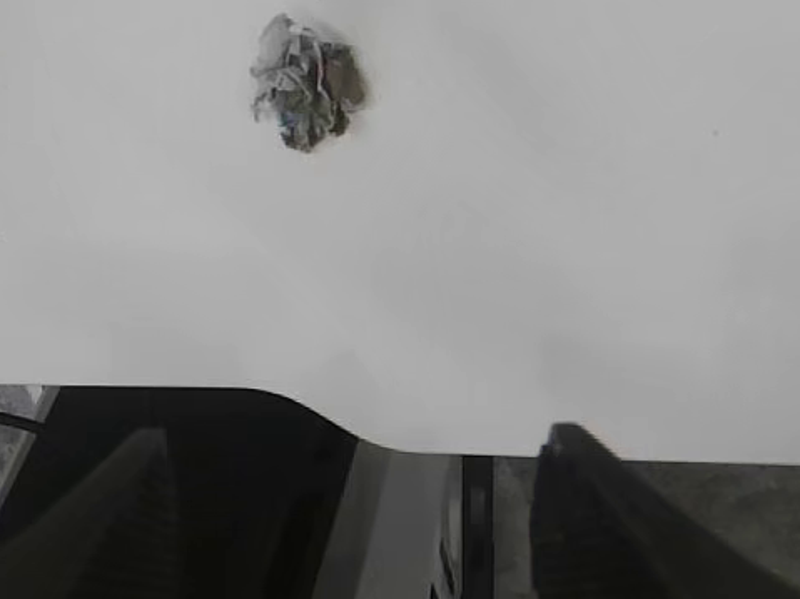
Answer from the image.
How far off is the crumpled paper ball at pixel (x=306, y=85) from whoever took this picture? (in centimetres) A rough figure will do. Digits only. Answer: 25
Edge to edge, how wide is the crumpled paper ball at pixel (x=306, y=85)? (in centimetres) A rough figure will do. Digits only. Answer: 4
